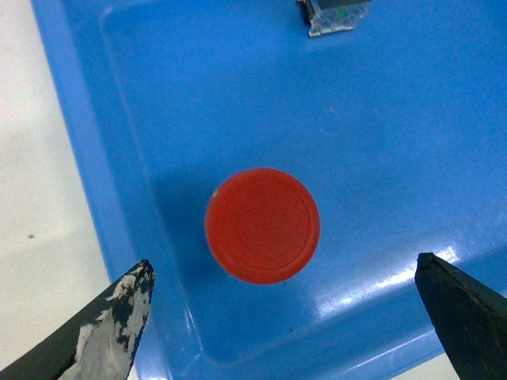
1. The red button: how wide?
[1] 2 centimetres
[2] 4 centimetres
[2]
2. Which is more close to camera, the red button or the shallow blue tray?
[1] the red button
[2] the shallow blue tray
[1]
